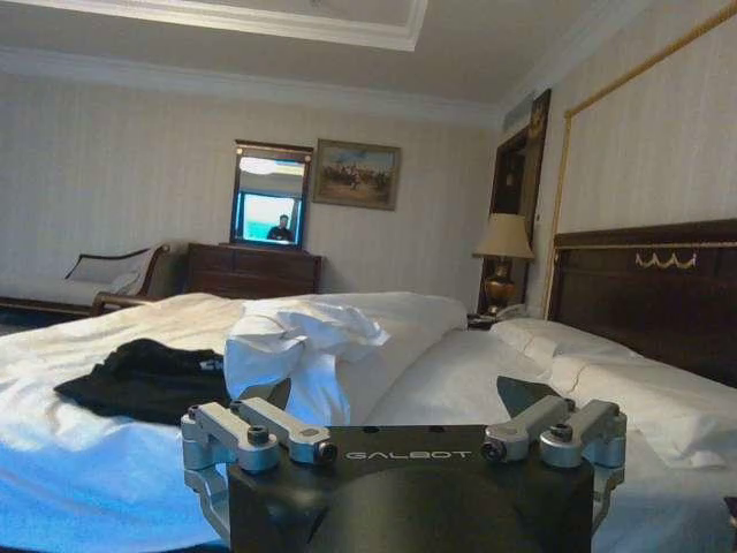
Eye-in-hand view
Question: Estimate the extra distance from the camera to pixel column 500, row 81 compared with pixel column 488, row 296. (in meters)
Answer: 0.53 metres

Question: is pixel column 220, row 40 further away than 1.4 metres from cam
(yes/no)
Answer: yes

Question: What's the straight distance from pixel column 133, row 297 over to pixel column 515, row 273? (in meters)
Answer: 2.55 metres

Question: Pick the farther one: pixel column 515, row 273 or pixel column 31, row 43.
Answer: pixel column 31, row 43

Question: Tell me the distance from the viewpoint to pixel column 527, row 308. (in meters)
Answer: 3.19 metres

